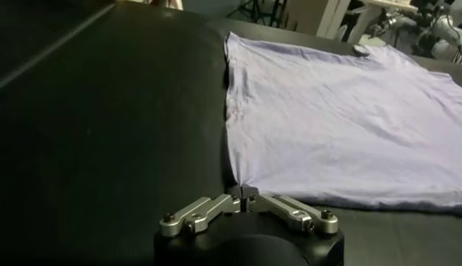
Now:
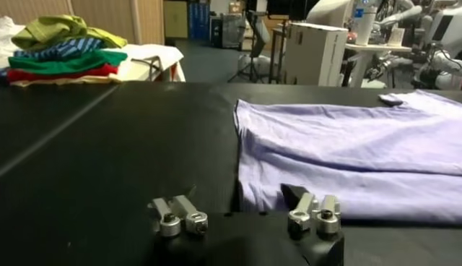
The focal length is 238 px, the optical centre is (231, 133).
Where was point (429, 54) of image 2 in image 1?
[434, 18]
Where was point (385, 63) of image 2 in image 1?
[390, 21]
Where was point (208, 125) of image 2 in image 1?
[201, 57]
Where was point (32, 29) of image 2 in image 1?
out of view
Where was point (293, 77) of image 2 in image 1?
[294, 22]
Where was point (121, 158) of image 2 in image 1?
[122, 76]
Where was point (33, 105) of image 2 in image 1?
[29, 12]
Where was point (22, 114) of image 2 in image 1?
[21, 20]
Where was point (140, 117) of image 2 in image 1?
[138, 41]
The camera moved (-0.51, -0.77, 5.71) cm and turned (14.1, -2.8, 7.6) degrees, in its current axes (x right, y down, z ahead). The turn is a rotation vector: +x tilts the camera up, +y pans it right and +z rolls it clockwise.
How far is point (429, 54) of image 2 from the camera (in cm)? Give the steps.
In image 1: (434, 18)
Lens distortion: small
Corrected for the turn = (434, 18) rotated by (-14.1, 2.8, -7.6) degrees = (421, 56)
Shift in x = 421 - 429 = -8 px, too small to triangulate
Depth by eye ≈ 145.7 cm
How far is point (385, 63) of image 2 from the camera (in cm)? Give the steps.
In image 1: (390, 21)
Lens distortion: small
Corrected for the turn = (390, 21) rotated by (-14.1, 2.8, -7.6) degrees = (380, 65)
Shift in x = 380 - 385 = -5 px, too small to triangulate
Depth by eye ≈ 201.8 cm
